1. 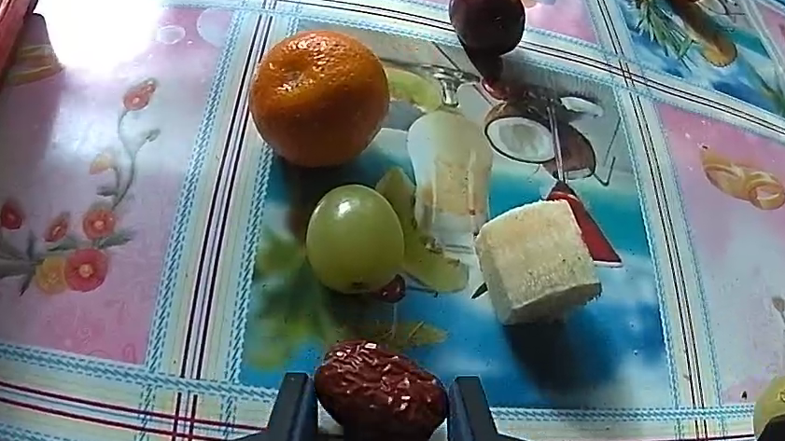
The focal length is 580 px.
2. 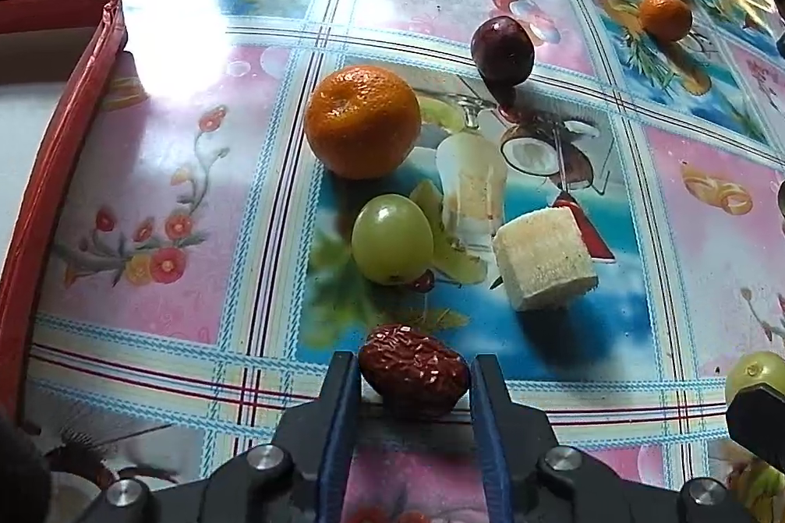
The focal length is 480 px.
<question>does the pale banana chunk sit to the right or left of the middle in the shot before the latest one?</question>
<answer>right</answer>
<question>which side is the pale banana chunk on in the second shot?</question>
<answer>right</answer>
